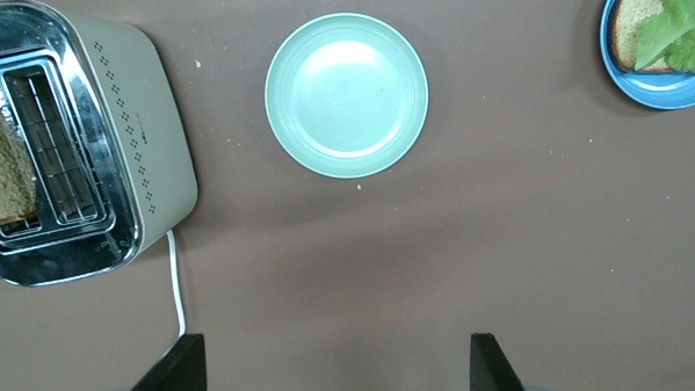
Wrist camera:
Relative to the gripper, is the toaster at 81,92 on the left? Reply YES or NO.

YES.

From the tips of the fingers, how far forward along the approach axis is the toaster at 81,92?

Roughly 23.0 centimetres.

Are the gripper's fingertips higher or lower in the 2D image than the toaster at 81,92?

Lower.

